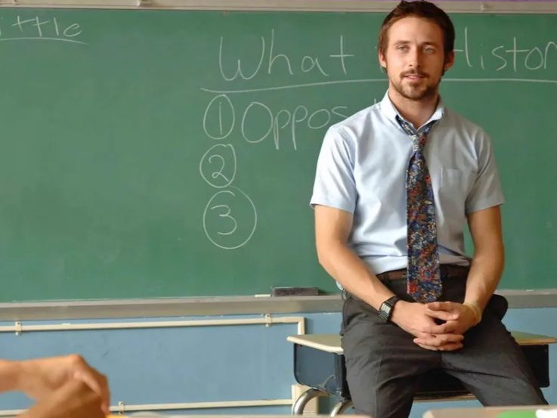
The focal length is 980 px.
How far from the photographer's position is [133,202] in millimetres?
3642

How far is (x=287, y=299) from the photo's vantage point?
12.0 ft

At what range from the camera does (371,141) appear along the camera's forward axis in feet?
9.61

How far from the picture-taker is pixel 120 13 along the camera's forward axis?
3.66 meters

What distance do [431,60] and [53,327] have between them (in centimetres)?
169

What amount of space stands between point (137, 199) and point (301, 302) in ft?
2.36

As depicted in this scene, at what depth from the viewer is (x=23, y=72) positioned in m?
3.63

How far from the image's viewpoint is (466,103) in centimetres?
376

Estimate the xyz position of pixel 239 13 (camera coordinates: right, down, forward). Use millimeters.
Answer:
(-144, -737, 3696)

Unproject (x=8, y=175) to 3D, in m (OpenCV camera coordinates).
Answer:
(-0.98, -0.12, 3.61)

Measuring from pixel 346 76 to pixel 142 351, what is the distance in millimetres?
1284

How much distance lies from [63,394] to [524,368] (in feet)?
5.64

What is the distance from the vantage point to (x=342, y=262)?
2.76 metres

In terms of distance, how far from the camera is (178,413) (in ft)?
12.1

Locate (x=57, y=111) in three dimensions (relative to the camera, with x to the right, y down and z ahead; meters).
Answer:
(-0.81, -0.36, 3.63)

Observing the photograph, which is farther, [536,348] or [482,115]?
[482,115]

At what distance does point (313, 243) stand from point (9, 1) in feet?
4.65

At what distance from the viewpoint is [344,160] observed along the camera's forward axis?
290 centimetres

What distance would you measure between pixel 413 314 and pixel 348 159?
533 mm
